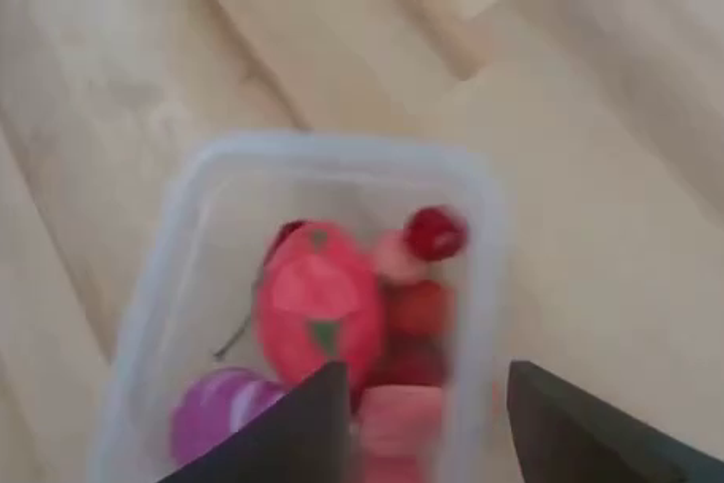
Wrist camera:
Question: camera to the produce at (318,302) distance pls
1: 47.2cm
2: 17.0cm
3: 28.3cm
Answer: 2: 17.0cm

Question: With a tolerance of 2cm, is the gripper pointed at the produce at (318,302)?
1: Yes
2: No
Answer: 2: No

